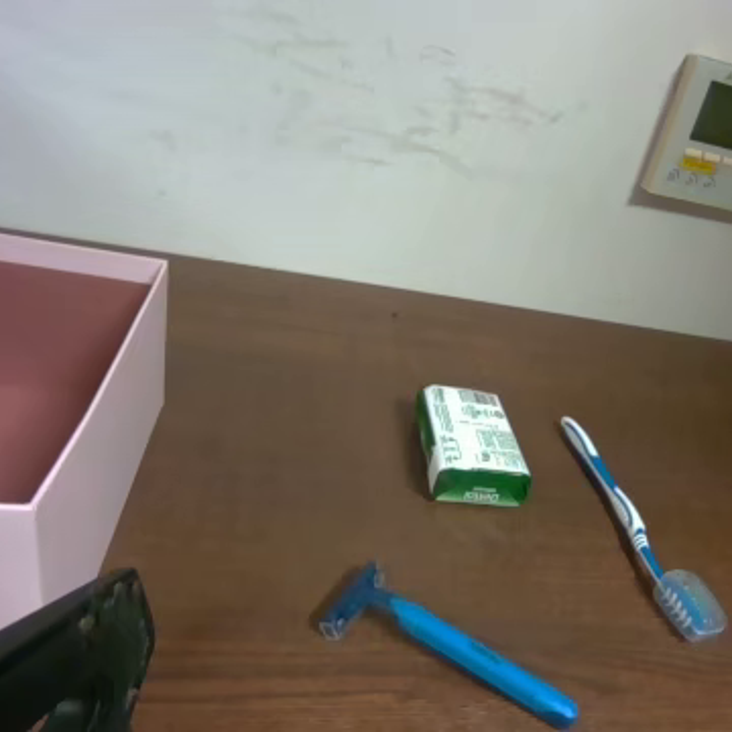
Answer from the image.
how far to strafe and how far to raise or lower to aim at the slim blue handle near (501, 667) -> The offset is 1.4 cm right and 16.4 cm down.
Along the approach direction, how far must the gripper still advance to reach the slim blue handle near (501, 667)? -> About 13.0 cm, forward only.
